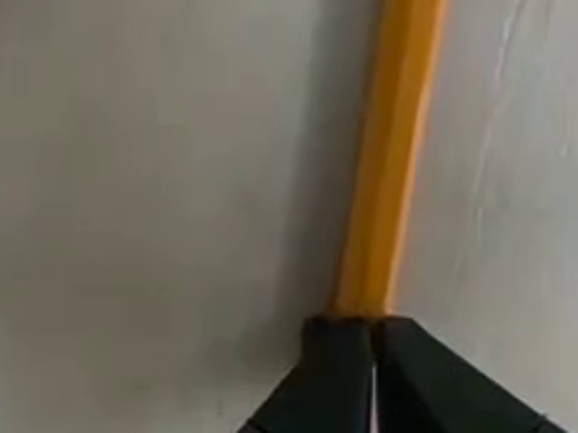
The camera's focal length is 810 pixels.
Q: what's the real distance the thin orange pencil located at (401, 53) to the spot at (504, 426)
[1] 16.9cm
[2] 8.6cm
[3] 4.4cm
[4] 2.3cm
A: 3
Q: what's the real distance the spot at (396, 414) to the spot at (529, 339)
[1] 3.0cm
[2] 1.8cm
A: 1
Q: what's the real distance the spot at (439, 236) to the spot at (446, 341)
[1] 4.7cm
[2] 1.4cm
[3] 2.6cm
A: 2
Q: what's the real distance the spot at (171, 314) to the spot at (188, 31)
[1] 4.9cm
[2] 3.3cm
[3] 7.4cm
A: 2
